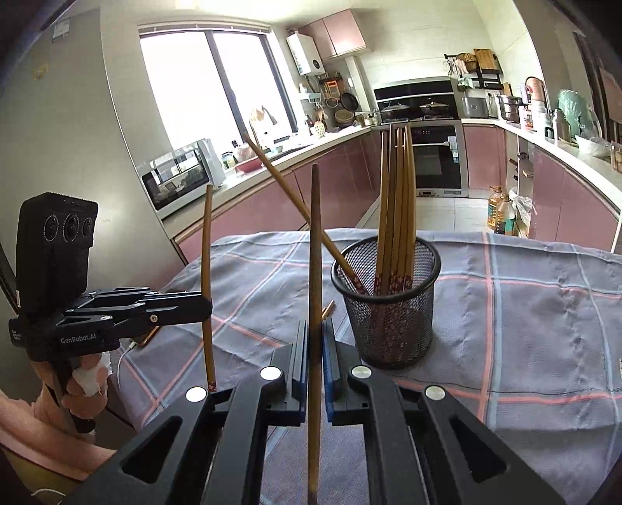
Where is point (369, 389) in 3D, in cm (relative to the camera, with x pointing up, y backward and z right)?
(-4.0, -7.1, 1.9)

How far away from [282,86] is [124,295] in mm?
2604

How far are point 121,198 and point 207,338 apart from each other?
0.588 meters

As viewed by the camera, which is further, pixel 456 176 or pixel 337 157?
pixel 456 176

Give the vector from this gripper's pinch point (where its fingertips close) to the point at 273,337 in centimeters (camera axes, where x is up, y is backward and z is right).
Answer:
(-4.9, -15.6, -5.0)

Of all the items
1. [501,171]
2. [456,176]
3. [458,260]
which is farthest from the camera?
[456,176]

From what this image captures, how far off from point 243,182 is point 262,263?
619 mm

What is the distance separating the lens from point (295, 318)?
11.92 inches

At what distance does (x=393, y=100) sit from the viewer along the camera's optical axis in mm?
1998

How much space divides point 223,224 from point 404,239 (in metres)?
0.804

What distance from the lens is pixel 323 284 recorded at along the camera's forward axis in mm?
342

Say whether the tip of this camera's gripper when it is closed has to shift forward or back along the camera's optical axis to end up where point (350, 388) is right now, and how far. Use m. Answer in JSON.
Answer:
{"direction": "back", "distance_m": 0.053}

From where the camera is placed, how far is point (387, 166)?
0.206 meters

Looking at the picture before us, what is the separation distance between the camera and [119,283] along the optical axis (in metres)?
0.485

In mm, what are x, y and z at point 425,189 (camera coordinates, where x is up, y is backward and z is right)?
(812, -2155, 1148)

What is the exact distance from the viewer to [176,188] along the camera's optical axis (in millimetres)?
849

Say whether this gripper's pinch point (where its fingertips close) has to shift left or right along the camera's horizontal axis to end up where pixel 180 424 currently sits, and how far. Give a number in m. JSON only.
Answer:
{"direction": "left", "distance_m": 0.043}

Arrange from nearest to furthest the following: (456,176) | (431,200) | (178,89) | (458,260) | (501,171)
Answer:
(458,260) < (178,89) < (501,171) < (456,176) < (431,200)

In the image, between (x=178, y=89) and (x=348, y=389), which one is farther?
(x=178, y=89)

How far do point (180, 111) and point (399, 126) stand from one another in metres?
1.865

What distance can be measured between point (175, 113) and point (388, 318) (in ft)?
5.731

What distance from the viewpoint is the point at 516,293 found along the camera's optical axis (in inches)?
7.90

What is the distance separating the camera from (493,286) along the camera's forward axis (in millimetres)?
224

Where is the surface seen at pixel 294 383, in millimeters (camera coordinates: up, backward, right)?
(-41, -78, -7)

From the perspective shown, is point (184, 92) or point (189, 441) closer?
point (189, 441)

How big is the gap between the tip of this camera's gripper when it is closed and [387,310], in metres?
0.061

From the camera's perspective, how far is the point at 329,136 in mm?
1915
